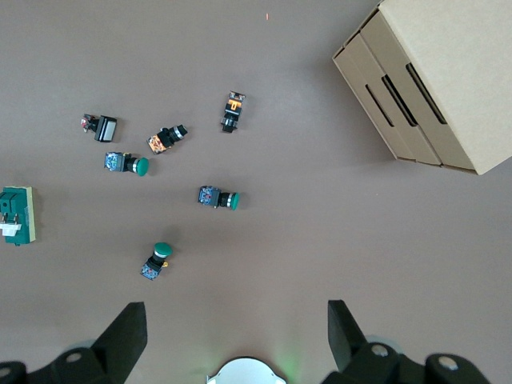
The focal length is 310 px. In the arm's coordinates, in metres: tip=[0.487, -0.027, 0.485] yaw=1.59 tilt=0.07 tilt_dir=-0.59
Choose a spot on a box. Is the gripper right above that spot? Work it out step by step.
Box: pixel (424, 64)
Spot straight below the gripper: (259, 181)
Gap right in the picture ≈ 0.201 m
Gap up in the picture ≈ 0.171 m
Picture right, in the arm's axes = (cos(yaw), sin(yaw)) = (cos(1.59), sin(1.59)) = (-0.019, 1.000)
Picture up, in the arm's axes = (-sin(yaw), cos(yaw)) = (-1.000, -0.019)
Move = gap right · picture right + gap up · picture up = 0.201 · (-0.019, 1.000) + 0.171 · (-1.000, -0.019) = (-0.175, 0.198) m
New position = tip + move = (0.487, -0.027) + (-0.175, 0.198) = (0.312, 0.171) m
Distance to move = √((-0.175)² + 0.198²) = 0.264 m
Lined up (within 0.02 m)? 0.264 ≥ 0.02, so no
